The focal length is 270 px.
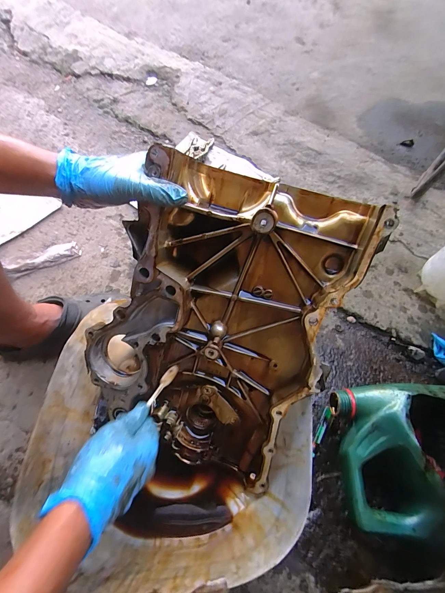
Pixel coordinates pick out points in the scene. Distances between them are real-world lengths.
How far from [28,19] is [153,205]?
1449 millimetres

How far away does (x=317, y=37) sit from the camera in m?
1.066

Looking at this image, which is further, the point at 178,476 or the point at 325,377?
the point at 178,476

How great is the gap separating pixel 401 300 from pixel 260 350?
0.405 m

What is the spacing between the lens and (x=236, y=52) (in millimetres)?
1054

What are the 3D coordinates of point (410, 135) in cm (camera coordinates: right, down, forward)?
(55.4, -47.2, 79.8)

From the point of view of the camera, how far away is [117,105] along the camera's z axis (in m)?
0.889

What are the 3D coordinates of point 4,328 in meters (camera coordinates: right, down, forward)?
(-0.303, 0.044, 0.378)

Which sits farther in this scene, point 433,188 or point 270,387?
point 433,188

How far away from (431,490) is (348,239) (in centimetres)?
33.2

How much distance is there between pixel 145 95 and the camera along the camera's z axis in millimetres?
926

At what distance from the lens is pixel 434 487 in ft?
1.105

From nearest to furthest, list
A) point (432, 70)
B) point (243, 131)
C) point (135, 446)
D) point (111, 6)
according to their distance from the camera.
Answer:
point (135, 446) < point (243, 131) < point (432, 70) < point (111, 6)

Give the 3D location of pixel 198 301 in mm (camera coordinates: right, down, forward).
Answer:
(-31, 6, 345)

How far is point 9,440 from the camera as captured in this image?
1.388 feet

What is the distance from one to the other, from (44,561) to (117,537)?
8.17 inches

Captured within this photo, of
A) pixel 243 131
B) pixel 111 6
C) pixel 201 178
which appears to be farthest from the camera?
pixel 111 6

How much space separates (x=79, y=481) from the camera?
24.4cm

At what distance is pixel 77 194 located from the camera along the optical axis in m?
0.288

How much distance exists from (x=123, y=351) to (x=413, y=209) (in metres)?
0.742

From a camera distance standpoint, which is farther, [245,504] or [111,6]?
[111,6]

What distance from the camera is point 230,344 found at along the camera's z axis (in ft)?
1.149

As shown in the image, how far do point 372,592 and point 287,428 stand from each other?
0.165 m
